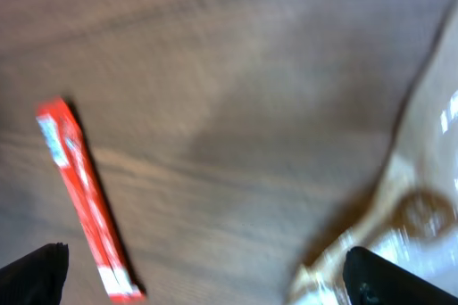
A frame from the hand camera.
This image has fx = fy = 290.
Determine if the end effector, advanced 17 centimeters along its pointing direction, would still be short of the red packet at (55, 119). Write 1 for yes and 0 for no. 0
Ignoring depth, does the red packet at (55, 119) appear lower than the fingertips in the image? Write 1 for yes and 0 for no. 0
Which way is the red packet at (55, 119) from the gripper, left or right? left
